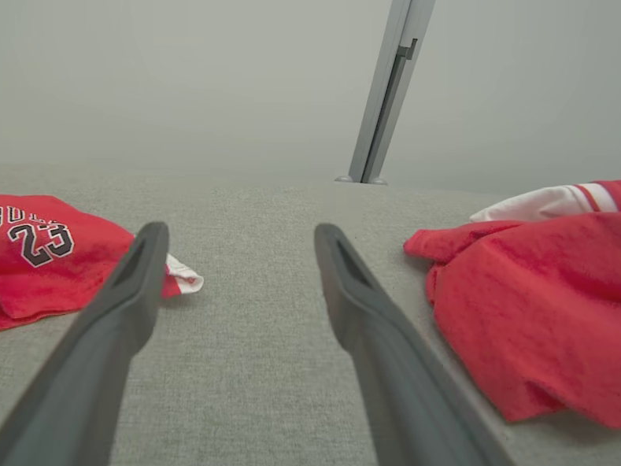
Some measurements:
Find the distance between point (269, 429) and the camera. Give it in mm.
193 mm
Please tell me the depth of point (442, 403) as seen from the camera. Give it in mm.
63 mm
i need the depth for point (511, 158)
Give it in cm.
81.3 cm
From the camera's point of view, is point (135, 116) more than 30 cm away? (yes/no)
yes
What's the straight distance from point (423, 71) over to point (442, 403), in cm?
71.9 cm
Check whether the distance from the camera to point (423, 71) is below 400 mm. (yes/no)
no
